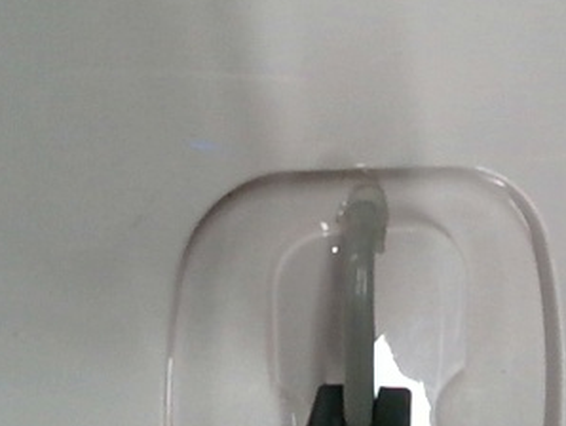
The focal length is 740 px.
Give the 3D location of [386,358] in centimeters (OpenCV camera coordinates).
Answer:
(2.5, 3.5, 17.9)

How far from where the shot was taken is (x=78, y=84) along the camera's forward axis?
0.169 metres

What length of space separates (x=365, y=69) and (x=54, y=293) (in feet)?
0.283

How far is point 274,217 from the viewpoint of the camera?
6.92 inches

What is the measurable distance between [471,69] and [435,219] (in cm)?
3.7

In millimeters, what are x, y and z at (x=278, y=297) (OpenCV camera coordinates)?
(-1, 20, 178)

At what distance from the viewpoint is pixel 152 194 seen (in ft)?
0.569

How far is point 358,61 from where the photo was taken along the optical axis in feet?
0.554

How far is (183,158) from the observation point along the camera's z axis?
0.172 meters

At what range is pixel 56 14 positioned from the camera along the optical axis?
0.547 feet

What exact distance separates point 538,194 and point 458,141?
0.024 meters

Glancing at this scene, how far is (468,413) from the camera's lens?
182 millimetres

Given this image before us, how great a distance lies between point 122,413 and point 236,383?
0.026m

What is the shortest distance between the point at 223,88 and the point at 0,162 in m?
0.050

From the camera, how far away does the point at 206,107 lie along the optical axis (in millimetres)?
170

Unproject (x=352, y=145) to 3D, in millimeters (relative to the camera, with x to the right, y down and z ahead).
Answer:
(16, -16, 172)

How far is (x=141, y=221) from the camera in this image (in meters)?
0.175
